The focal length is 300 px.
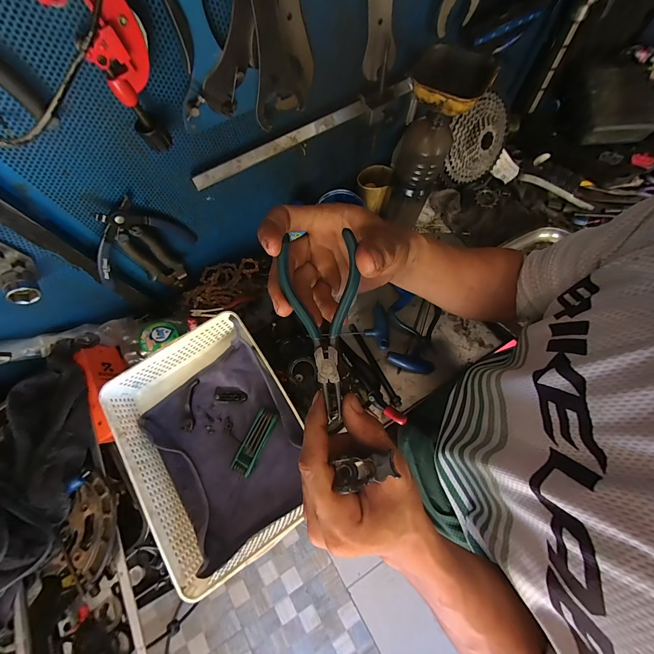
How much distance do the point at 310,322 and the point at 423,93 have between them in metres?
0.352

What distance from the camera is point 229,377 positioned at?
53.4 centimetres

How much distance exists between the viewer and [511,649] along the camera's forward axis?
0.259 meters

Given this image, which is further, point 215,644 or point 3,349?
point 215,644

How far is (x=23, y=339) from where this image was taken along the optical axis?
0.477 meters

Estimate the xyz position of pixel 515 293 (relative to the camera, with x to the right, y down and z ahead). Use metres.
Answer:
(0.233, -0.043, 0.377)

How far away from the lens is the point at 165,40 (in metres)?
0.278

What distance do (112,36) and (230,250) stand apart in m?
0.354

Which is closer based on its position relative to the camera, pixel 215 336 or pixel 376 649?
pixel 215 336

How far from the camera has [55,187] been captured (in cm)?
33.6

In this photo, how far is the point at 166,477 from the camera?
19.63 inches

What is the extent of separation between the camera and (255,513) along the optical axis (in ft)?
1.590

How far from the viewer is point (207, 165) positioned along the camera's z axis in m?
0.405

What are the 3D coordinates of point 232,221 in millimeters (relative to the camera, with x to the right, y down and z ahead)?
(-167, -187, 523)

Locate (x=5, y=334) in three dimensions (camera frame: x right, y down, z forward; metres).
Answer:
(-0.494, 0.010, 0.459)

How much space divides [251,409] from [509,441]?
0.390m

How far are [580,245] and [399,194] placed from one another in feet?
1.031

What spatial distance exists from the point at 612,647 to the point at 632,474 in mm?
97

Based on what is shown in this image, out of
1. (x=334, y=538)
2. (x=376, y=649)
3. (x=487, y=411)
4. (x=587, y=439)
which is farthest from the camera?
(x=376, y=649)

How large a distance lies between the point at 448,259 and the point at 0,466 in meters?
0.654

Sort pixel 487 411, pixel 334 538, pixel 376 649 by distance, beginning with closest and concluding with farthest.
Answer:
pixel 334 538, pixel 487 411, pixel 376 649

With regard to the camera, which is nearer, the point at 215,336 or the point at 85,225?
the point at 85,225

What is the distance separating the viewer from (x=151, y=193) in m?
0.402
